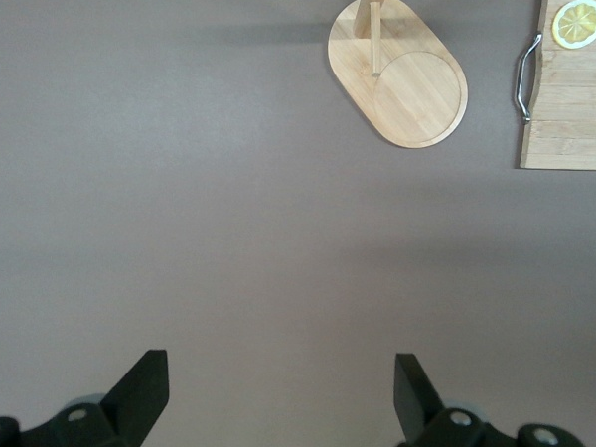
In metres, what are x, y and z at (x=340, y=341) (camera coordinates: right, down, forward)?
(0.067, 0.188, 0.609)

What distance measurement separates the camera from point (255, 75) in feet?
1.773

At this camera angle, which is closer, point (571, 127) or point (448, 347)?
point (571, 127)

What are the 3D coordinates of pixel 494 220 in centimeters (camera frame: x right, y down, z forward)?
(29.0, -0.5, 56.1)

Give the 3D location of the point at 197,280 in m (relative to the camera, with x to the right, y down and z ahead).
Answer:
(-0.157, 0.089, 0.601)

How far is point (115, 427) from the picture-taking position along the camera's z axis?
0.371 ft

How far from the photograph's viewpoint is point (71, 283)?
613 millimetres

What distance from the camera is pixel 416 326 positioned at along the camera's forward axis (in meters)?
0.598

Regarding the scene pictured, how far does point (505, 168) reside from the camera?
0.546m

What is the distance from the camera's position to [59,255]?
0.605 m

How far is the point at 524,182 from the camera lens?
54.8 centimetres

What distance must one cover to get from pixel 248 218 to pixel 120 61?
28.4 cm

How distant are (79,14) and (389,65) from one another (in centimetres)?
43.1

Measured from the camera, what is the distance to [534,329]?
589 mm

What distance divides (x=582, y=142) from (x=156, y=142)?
1.968ft

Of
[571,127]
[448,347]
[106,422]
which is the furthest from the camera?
[448,347]

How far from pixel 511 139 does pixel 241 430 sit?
2.059ft

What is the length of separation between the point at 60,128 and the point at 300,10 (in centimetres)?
38.4

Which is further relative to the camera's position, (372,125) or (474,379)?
(474,379)

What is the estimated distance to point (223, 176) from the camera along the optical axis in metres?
0.569

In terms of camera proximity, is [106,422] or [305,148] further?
[305,148]

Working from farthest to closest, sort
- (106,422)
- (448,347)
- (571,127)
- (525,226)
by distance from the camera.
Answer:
(448,347), (525,226), (571,127), (106,422)

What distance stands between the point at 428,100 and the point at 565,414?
21.89 inches
